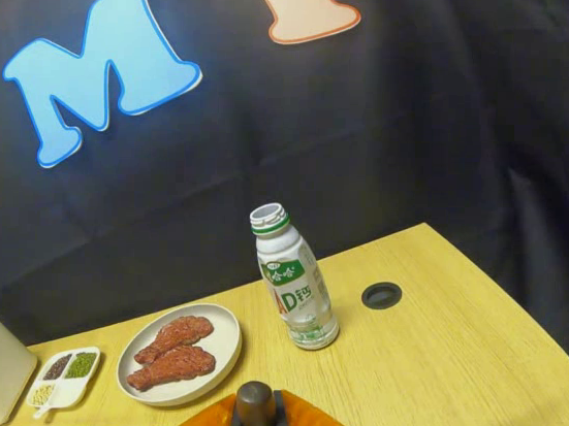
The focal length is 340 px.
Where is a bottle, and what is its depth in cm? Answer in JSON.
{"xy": [288, 267], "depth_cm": 31.7}
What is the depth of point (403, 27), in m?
0.408
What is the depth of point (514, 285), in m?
0.609
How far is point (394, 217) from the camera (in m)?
0.572
